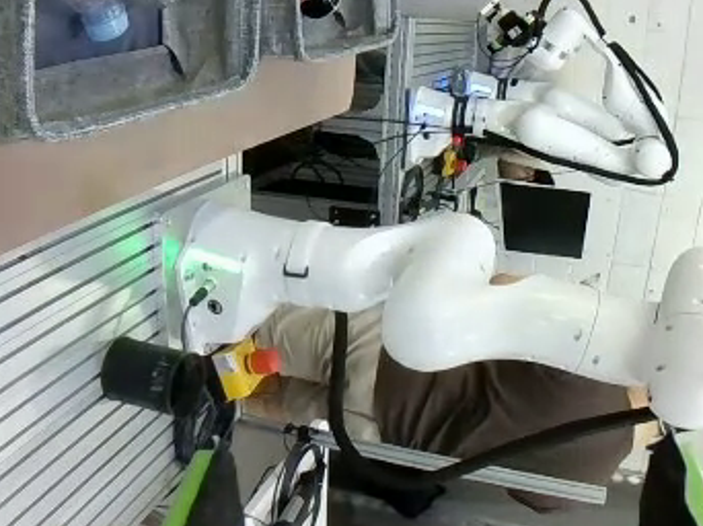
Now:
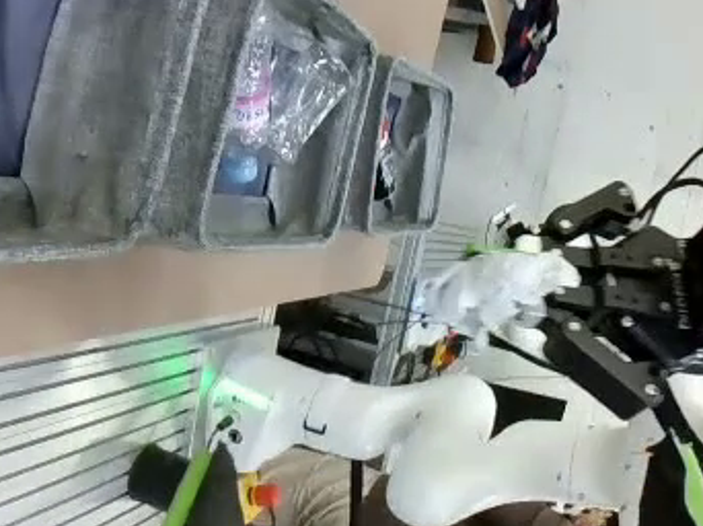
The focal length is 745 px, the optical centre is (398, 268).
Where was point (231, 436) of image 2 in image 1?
[210, 308]
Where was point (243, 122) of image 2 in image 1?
out of view
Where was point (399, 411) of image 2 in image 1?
[388, 253]
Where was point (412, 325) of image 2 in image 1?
[412, 138]
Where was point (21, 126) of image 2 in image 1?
out of view
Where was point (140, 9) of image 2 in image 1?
out of view
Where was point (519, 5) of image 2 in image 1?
out of view
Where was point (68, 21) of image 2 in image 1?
out of view
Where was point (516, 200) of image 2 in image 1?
out of view
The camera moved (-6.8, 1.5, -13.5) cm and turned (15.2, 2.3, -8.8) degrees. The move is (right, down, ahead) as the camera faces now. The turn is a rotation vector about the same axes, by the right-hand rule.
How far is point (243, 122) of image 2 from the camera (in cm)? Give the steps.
Same point in image 1: out of view, so can't triangulate
Depth by eye ≈ 59.2 cm
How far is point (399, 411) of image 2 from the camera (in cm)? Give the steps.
Same point in image 1: (388, 253)
Lens distortion: small
With the camera's turn undone = (388, 253) rotated by (-15.2, -2.3, 8.8) degrees = (344, 450)
Shift in x = 344 - 399 = -55 px
Pixels from centre = 344 - 398 = -54 px
Depth = (focal length · move right - pixels from centre · move ahead) / shift = (745 · (-6.8) - (-54) · (-13.5)) / (-55) = (-5066 - 729) / (-55) = -5795 / (-55) = 105.4 cm
